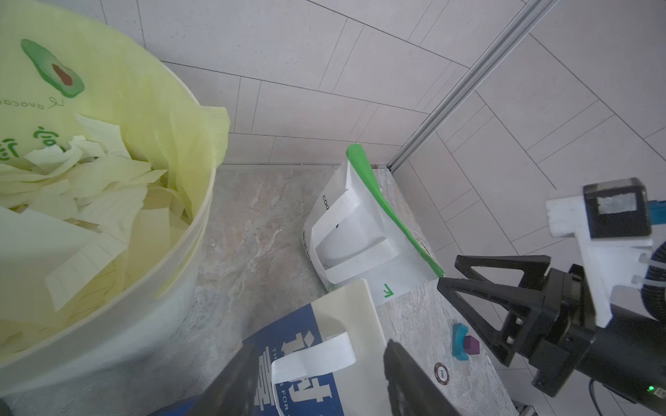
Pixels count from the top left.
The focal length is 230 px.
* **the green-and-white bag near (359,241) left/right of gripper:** right
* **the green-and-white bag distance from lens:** 14 in
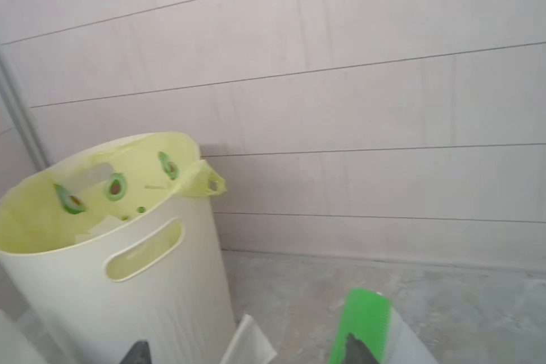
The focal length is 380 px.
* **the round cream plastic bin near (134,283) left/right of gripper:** left
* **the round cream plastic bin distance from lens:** 16 in
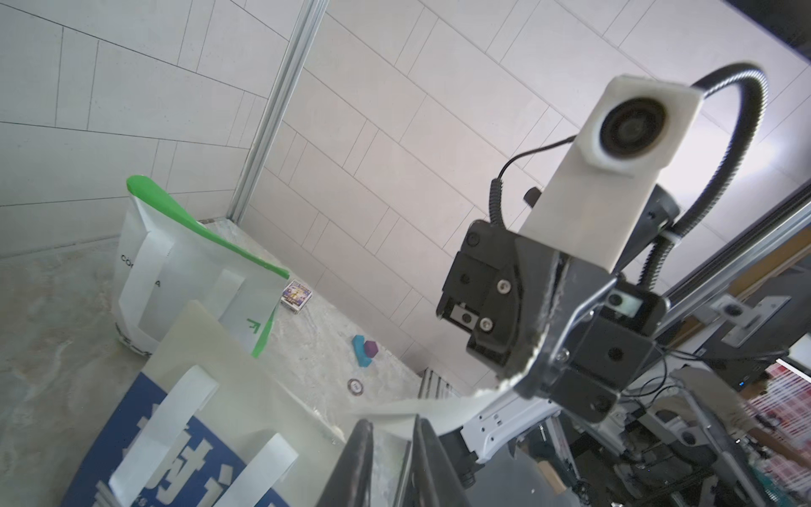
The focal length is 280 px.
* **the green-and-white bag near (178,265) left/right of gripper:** left
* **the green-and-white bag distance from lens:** 13 in
